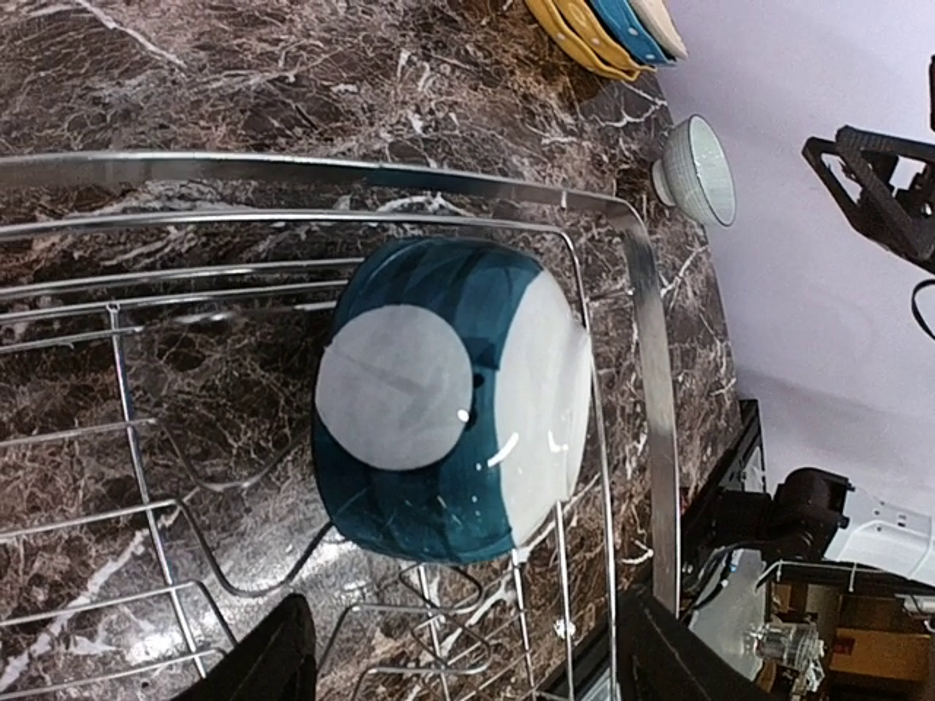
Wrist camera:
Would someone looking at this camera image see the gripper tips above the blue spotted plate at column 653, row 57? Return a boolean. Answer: false
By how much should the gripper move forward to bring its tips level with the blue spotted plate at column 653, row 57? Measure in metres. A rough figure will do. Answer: 0.35 metres
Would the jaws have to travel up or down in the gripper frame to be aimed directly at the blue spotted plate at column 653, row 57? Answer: up
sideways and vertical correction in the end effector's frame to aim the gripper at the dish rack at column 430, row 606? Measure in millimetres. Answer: 17 millimetres to the left, 140 millimetres down
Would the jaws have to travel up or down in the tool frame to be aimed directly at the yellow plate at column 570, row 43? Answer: up
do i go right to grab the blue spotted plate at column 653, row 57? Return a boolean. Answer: true
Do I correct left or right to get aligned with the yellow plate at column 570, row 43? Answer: right
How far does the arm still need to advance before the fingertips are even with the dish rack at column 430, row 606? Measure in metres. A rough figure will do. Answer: 0.11 metres
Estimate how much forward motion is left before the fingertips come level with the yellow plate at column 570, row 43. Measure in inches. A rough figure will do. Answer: 14 inches
